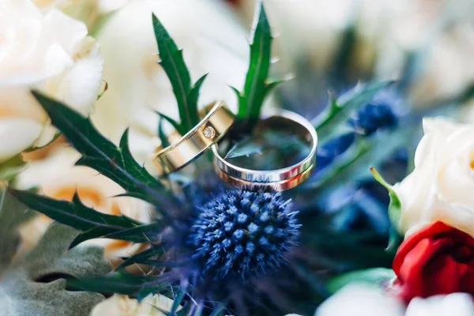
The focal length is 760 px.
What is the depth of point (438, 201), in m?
0.13
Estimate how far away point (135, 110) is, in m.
0.17
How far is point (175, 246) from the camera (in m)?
0.14
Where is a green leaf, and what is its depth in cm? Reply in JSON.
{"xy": [103, 152], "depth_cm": 14.0}
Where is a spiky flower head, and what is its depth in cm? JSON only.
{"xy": [244, 233], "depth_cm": 14.1}
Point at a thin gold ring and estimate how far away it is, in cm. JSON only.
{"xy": [196, 139], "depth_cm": 16.3}
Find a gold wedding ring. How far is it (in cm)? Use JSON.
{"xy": [275, 174], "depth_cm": 16.3}
